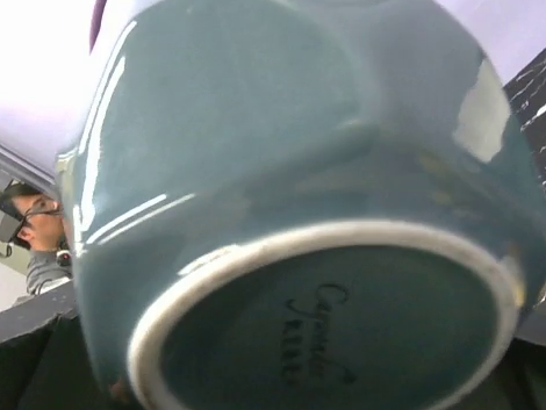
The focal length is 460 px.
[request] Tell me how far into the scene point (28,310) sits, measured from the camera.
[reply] Somewhere near 0.086 metres.
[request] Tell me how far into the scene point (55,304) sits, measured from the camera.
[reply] Somewhere near 0.089 metres.
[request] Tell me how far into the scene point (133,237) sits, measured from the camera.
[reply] Somewhere near 0.043 metres.
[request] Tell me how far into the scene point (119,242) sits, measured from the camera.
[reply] Somewhere near 0.043 metres.
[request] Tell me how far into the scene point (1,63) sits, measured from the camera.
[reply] Somewhere near 0.691 metres.
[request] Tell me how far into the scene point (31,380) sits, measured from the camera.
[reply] Somewhere near 0.068 metres.
